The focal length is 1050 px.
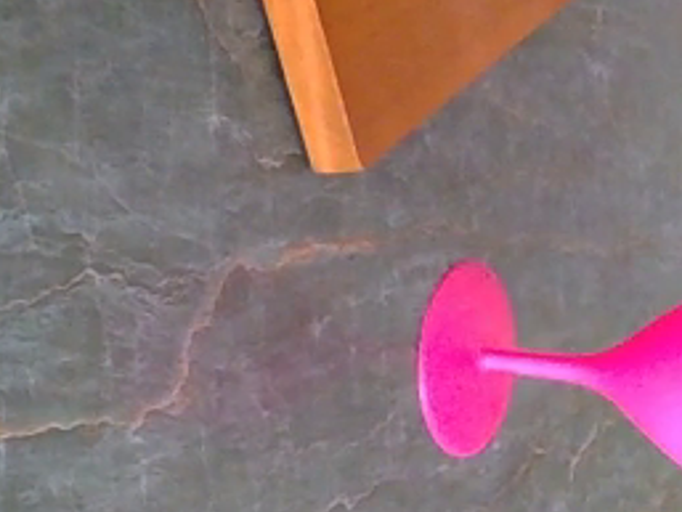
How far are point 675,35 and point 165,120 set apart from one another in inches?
17.47

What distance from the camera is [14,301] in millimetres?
236

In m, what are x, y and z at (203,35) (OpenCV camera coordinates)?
(-0.039, -0.062, 0.287)

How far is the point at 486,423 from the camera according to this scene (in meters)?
0.426

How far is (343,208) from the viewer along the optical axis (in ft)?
1.131

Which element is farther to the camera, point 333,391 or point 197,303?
point 333,391

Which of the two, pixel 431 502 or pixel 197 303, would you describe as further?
pixel 431 502

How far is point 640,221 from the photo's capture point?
57.9cm

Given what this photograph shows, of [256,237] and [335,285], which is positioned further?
[335,285]

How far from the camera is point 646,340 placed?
0.363 metres

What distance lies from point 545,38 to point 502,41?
8.8 centimetres

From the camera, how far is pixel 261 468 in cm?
31.2

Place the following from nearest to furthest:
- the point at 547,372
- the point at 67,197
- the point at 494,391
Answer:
the point at 67,197 < the point at 547,372 < the point at 494,391

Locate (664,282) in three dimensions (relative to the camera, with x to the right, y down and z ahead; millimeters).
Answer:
(184, 14, 612)

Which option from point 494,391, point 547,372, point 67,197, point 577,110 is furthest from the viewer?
point 577,110

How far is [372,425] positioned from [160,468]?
0.339 feet

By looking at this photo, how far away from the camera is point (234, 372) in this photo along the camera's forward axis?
30.1 centimetres

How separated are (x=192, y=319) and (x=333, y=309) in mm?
67

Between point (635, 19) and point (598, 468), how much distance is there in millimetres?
240

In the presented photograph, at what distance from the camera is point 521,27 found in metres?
0.407

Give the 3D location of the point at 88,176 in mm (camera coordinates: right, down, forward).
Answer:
(-62, -20, 253)

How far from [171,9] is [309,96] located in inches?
2.13

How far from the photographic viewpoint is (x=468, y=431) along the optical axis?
414 millimetres
